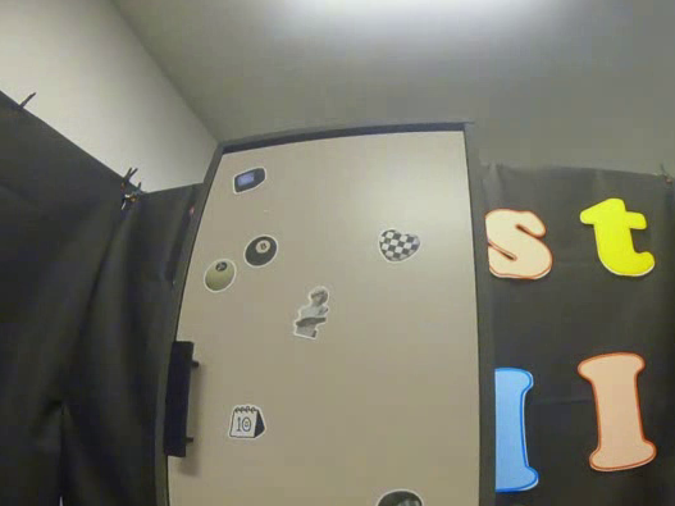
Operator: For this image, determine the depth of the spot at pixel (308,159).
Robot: 0.573 m
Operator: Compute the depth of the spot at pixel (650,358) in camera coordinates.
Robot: 0.717 m
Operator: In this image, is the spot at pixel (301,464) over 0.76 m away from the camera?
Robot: no
